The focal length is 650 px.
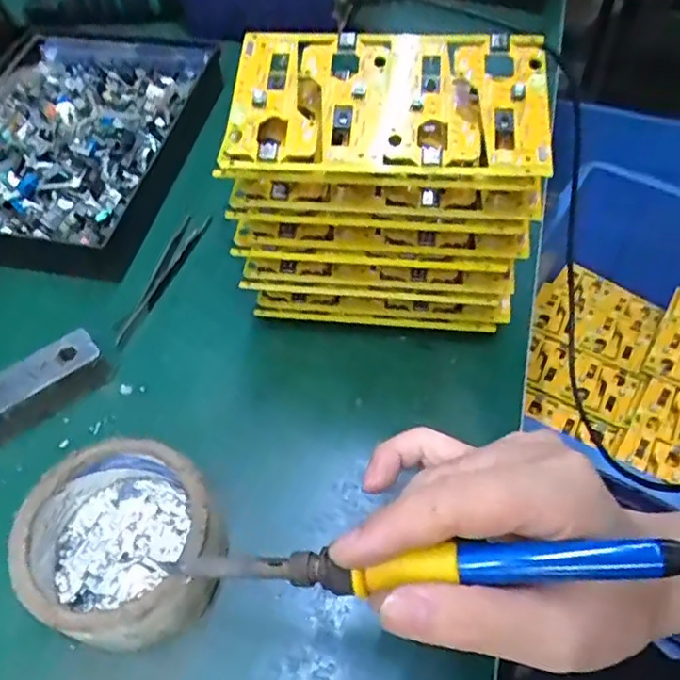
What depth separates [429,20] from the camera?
57.0 centimetres

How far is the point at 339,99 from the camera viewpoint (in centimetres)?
29.2

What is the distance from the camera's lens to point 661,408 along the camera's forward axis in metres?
0.717

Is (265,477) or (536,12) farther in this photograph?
(536,12)

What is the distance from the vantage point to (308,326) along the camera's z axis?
393mm

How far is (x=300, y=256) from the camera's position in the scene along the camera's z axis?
335mm

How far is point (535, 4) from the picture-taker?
66.9cm

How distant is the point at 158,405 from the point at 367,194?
0.173 meters

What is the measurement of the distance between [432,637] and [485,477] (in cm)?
5.7

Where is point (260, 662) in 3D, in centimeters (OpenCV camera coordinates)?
(-3.5, 14.3, 29.0)

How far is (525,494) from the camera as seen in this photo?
0.754 ft

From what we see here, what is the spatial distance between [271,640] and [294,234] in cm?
19.2

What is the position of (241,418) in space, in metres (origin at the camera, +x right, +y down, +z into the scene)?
(-0.056, 0.045, 0.371)

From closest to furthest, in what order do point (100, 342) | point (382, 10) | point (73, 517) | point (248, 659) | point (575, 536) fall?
point (575, 536), point (248, 659), point (73, 517), point (100, 342), point (382, 10)

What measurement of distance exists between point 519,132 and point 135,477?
0.817 ft

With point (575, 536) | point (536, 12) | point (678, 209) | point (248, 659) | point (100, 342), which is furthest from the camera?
point (678, 209)

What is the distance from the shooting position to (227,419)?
1.221 ft

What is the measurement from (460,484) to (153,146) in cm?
34.6

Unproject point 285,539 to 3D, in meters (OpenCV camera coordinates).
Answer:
(-0.027, 0.100, 0.329)

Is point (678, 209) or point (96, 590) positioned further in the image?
point (678, 209)

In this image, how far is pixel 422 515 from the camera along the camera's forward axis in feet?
0.745

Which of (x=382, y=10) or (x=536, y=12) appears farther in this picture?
(x=536, y=12)

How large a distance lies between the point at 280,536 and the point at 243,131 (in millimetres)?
197
